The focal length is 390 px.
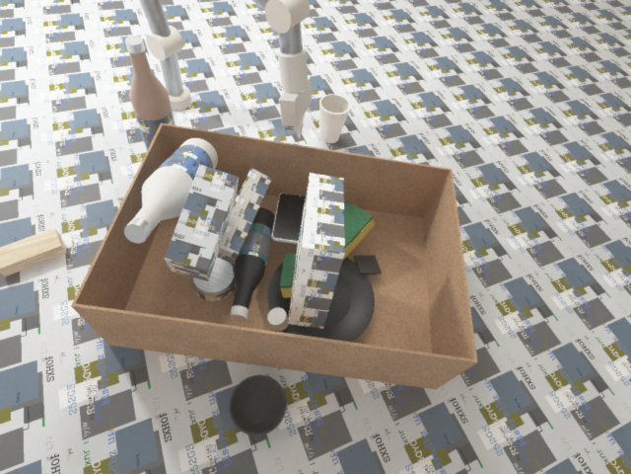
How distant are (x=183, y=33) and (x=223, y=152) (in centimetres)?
68.7

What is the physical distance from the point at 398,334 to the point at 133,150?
0.757 meters

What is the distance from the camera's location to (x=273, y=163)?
846mm

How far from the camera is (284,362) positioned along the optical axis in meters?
0.686

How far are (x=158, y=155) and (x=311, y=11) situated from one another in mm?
972

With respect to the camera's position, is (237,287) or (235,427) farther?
(237,287)

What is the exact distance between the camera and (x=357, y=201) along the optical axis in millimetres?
922

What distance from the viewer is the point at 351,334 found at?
750mm

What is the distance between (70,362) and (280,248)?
1.425ft

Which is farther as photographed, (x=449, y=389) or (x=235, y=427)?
(x=449, y=389)

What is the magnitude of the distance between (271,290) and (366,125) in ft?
1.928

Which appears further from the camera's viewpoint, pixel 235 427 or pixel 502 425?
pixel 502 425

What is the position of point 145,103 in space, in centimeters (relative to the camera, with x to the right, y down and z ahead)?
(-34.0, -26.7, 78.6)

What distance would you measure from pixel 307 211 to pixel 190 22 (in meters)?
1.062

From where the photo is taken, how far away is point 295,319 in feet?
2.087

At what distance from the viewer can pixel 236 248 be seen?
70.6 cm

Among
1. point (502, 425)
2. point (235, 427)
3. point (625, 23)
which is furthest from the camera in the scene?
point (625, 23)

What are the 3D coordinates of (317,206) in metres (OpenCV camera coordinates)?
(0.004, -0.047, 0.609)

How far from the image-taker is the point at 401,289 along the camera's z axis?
83.2cm

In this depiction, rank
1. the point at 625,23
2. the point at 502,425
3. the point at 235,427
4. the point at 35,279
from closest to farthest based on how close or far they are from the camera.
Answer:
the point at 235,427 < the point at 502,425 < the point at 35,279 < the point at 625,23

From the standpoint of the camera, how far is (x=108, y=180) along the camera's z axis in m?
0.908

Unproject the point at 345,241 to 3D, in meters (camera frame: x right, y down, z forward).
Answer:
(0.062, 0.009, 0.806)

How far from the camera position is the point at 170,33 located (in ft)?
3.024
